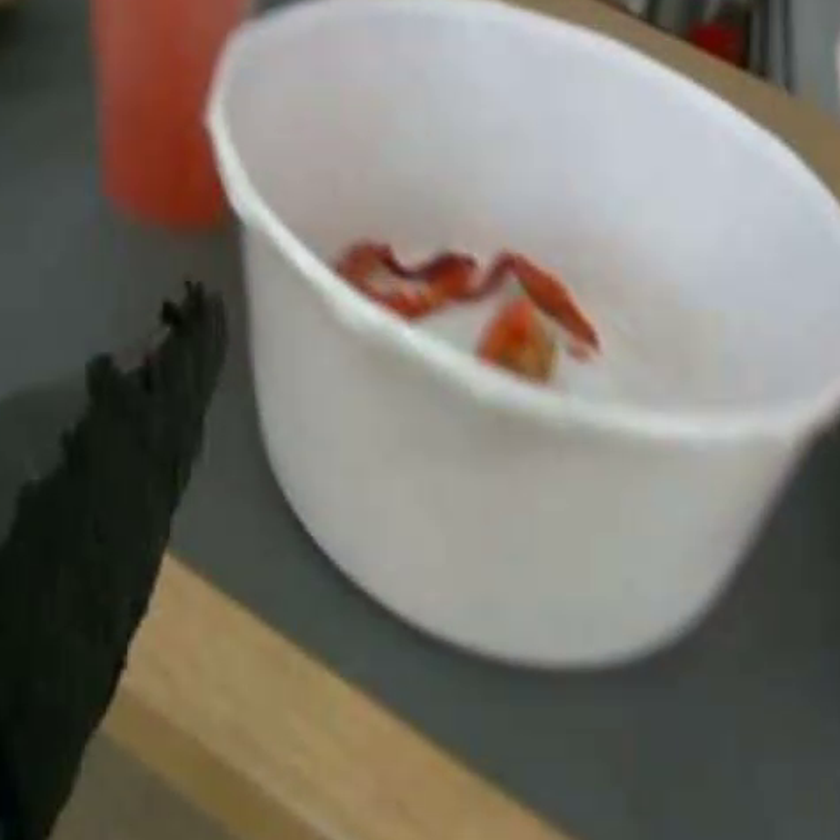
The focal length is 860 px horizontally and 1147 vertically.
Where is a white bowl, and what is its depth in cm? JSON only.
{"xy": [542, 524], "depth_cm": 23.4}
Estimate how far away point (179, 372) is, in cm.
11.1
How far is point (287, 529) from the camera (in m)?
0.289
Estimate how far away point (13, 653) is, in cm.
7.8
